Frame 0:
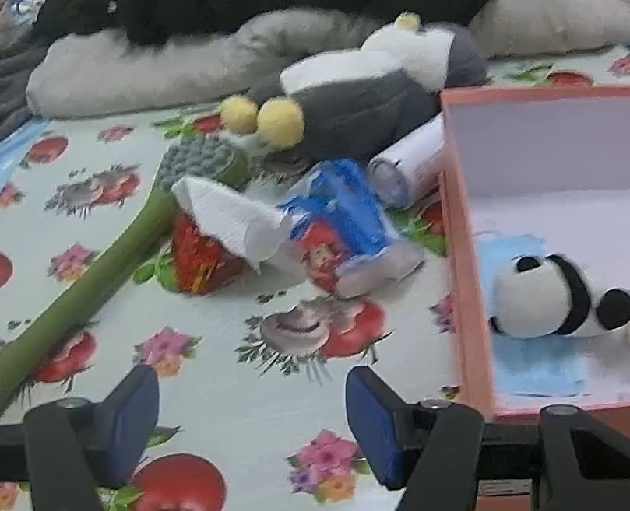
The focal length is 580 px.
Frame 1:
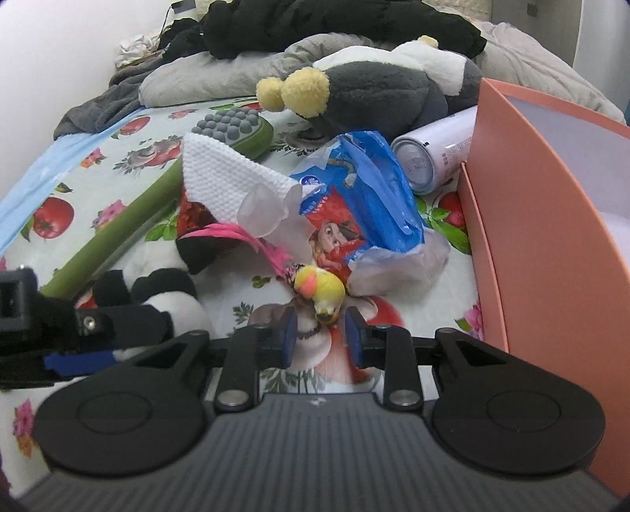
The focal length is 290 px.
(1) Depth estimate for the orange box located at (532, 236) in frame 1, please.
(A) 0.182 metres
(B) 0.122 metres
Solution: (B) 0.122 metres
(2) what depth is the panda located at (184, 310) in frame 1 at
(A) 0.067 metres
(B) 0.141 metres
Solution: (B) 0.141 metres
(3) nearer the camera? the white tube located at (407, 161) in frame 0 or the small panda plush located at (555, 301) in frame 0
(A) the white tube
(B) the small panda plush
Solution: (B) the small panda plush
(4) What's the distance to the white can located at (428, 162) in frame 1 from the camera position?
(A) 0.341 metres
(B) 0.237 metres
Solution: (B) 0.237 metres
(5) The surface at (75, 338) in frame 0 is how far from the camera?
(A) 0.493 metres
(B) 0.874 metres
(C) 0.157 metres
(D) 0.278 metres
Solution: (A) 0.493 metres
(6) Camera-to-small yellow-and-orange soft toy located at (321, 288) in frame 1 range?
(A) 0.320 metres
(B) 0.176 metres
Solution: (B) 0.176 metres
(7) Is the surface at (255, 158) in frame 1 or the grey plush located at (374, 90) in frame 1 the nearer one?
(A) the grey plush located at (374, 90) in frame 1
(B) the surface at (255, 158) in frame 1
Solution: (A) the grey plush located at (374, 90) in frame 1
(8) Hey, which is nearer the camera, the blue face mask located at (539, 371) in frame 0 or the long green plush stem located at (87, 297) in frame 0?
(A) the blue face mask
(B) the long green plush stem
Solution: (A) the blue face mask
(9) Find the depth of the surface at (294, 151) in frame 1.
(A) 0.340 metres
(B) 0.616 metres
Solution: (A) 0.340 metres
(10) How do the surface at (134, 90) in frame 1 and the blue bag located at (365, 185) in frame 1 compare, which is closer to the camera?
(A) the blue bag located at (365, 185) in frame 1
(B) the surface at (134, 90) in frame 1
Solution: (A) the blue bag located at (365, 185) in frame 1
